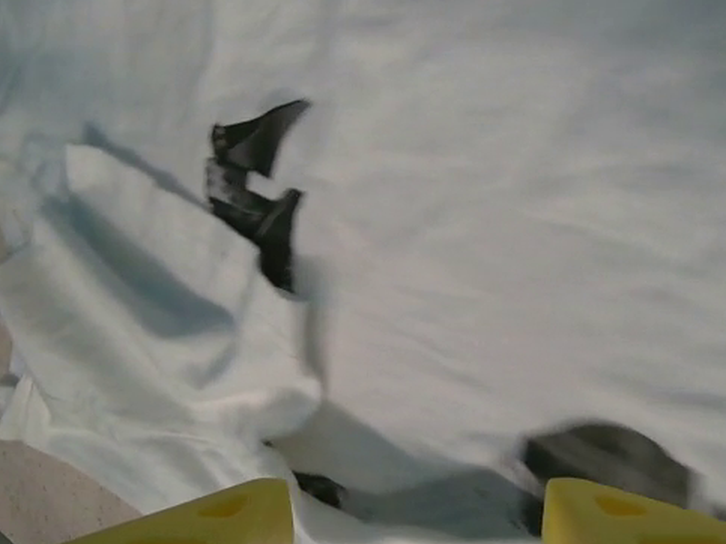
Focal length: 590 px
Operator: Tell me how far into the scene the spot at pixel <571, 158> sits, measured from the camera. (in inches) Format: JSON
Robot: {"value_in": 6.3}
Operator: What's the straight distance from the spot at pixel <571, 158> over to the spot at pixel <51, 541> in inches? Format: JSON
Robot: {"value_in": 18.6}
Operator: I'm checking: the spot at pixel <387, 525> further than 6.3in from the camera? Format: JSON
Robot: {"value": true}
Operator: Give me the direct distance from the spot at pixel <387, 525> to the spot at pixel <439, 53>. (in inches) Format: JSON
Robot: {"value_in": 6.9}
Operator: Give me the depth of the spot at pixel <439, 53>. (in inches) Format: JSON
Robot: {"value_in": 7.1}
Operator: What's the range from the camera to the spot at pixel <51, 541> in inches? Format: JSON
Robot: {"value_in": 17.7}
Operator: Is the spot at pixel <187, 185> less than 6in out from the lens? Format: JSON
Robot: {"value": false}
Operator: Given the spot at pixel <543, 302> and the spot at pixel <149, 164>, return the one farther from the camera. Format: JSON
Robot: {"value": "spot at pixel <149, 164>"}
